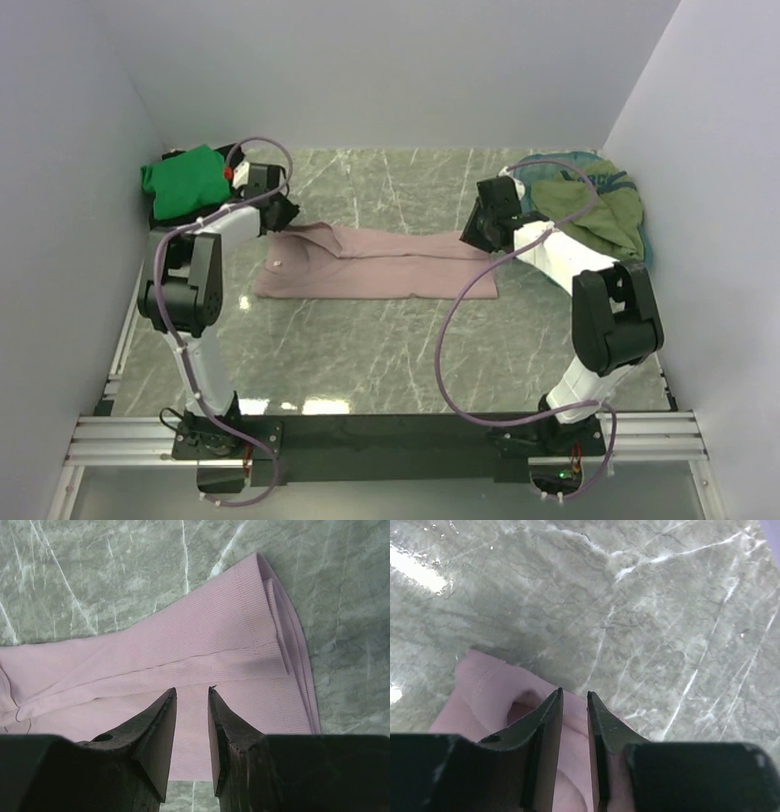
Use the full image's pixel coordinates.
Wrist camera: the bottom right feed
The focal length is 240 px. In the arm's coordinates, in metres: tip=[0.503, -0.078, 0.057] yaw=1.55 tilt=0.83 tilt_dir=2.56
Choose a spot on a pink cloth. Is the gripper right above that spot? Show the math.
Pink cloth: pixel (488, 696)
Spot straight below the gripper: (550, 680)
Error right in the image ≈ -0.047 m
Error up in the image ≈ -0.003 m
Image right, in the arm's axes = (cos(yaw), sin(yaw)) = (cos(1.55), sin(1.55)) = (0.021, 1.000)
Image up, in the arm's axes = (-sin(yaw), cos(yaw)) = (-1.000, 0.021)
Move = error right × image right + error up × image up = -0.047 × (0.021, 1.000) + (-0.003) × (-1.000, 0.021) = (0.002, -0.047) m
Goal = tip + move = (0.503, -0.078) + (0.002, -0.047) = (0.505, -0.125) m
Length of the move = √(0.002² + (-0.047)²) = 0.047 m
Lined up (within 0.02 m)? 0.047 ≥ 0.02, so no
